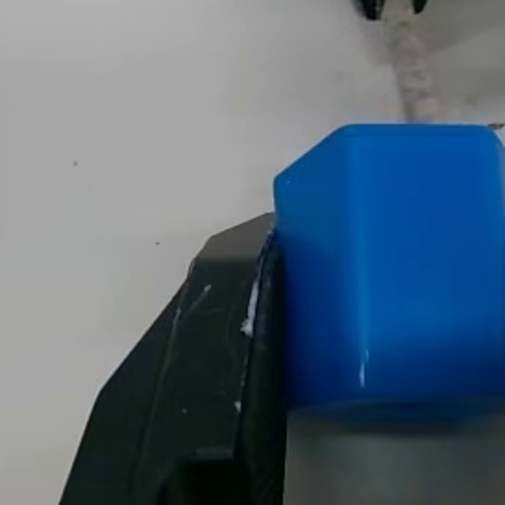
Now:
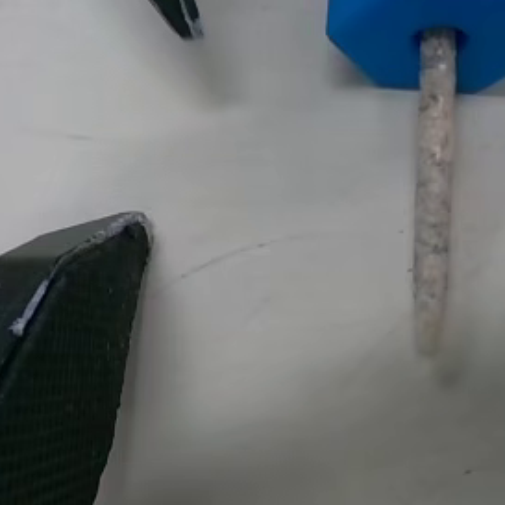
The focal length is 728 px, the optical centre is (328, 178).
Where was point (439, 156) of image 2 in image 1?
moved
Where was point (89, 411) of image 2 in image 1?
on the gripper
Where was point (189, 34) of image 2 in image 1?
moved
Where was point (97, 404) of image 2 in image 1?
on the gripper
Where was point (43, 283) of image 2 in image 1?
on the gripper
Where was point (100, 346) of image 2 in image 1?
on the gripper
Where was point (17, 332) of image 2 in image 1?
on the gripper
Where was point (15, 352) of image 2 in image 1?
on the gripper
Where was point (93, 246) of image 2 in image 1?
on the gripper
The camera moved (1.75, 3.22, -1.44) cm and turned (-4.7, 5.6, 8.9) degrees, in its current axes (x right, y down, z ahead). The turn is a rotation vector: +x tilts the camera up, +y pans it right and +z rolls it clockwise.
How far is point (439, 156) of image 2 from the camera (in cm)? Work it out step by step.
Same point in image 1: it moved, so can't triangulate
Estimated depth ≈ 9.8 cm
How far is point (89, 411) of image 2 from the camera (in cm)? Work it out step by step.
Same point in image 1: it moves with the camera, so can't triangulate
Estimated depth ≈ 7.8 cm
